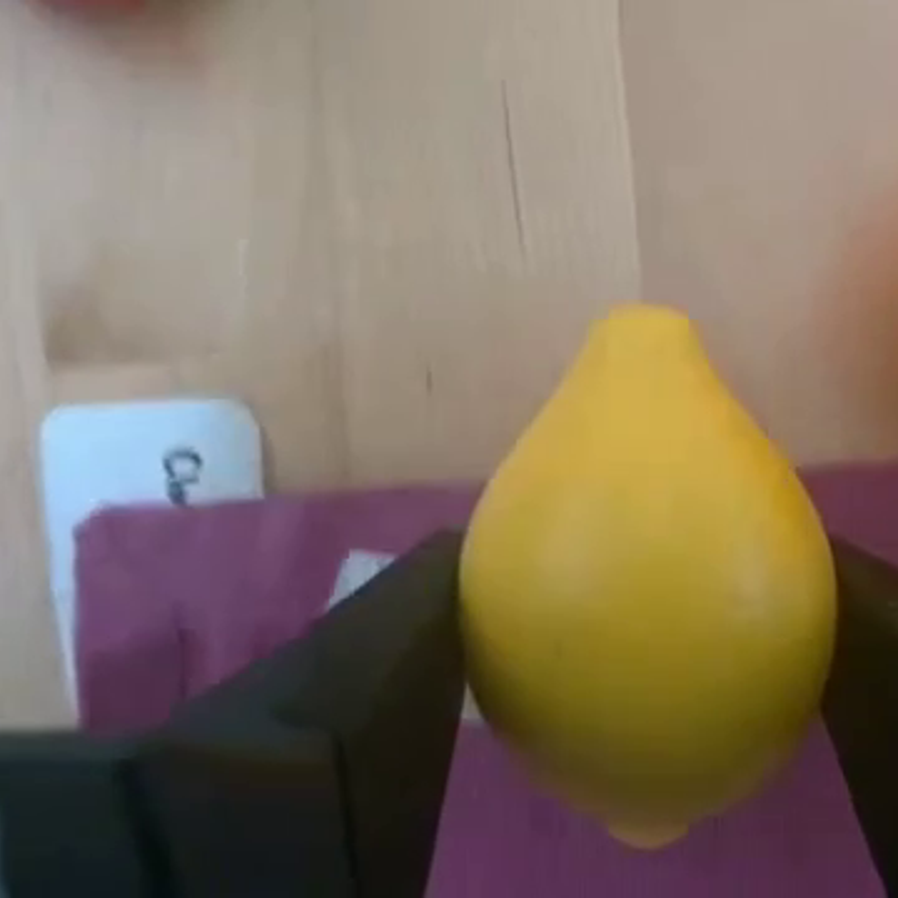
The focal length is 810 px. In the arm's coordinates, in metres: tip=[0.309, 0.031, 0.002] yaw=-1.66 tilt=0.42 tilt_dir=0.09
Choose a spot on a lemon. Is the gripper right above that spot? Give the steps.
Lemon: pixel (647, 582)
Spot straight below the gripper: (643, 580)
Gap right in the image ≈ 0.000 m
Gap up in the image ≈ 0.003 m
Image right, in the arm's axes = (cos(yaw), sin(yaw)) = (cos(-1.66), sin(-1.66)) = (-0.089, -0.996)
Image up, in the arm's axes = (-sin(yaw), cos(yaw)) = (0.996, -0.089)
Move = gap right × image right + gap up × image up = 0.000 × (-0.089, -0.996) + 0.003 × (0.996, -0.089) = (0.003, 0.000) m
New position = tip + move = (0.309, 0.031) + (0.003, 0.000) = (0.312, 0.031) m
Length of the move = √(0.003² + 0.000²) = 0.003 m
Lined up (within 0.02 m)? 0.003 < 0.02, so yes
